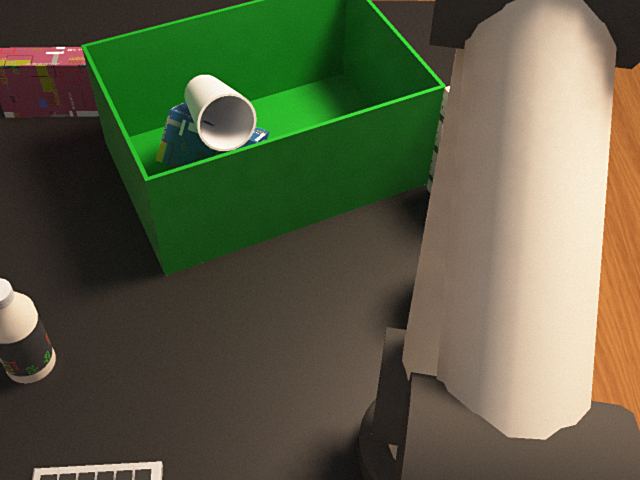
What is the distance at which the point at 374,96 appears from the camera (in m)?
1.178

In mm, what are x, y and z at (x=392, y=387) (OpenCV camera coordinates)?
(64, 130, 714)

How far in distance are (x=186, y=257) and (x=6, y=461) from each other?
1.005 ft

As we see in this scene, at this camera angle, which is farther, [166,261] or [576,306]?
[166,261]

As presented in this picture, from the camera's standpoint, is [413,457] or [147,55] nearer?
[413,457]

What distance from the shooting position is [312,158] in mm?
972

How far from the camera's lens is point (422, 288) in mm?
636

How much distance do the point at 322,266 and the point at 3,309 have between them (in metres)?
0.382

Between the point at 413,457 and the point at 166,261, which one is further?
the point at 166,261

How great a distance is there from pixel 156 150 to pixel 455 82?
70.9 centimetres

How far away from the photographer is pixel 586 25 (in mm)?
418

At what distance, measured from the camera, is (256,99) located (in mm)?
1217

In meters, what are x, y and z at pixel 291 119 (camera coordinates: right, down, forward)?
(-0.042, -0.177, 1.190)

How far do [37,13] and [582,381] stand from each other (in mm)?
1198

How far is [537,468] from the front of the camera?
392 mm

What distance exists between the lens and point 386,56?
1.099m

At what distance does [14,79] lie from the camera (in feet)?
3.712
